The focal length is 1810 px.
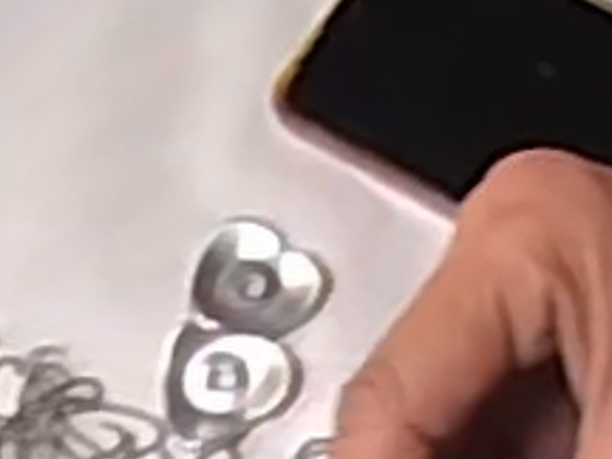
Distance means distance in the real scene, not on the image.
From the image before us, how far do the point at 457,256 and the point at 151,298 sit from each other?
9.03 inches

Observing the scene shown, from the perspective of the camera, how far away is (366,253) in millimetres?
500

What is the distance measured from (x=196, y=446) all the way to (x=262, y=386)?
0.023 metres

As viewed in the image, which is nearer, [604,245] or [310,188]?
[604,245]

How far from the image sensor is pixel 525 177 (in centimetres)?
28.7

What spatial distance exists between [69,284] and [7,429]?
0.140 ft

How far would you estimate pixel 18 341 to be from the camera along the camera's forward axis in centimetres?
50.4

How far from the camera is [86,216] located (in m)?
0.514

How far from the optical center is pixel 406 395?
0.277 meters

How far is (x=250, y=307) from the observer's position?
0.494 metres

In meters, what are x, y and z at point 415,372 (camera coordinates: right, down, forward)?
(0.017, 0.022, 0.278)

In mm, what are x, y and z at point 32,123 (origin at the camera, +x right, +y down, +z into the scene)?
(-78, -31, 529)

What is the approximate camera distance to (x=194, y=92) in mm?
524

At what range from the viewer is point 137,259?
0.508 metres

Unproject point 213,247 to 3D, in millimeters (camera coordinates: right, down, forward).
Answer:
(-25, 5, 501)

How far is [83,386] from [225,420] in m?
0.043

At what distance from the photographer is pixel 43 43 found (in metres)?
0.542

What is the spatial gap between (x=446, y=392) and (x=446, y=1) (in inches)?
10.08

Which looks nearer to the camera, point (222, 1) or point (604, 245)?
point (604, 245)

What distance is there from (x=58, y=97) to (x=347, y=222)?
9.5cm
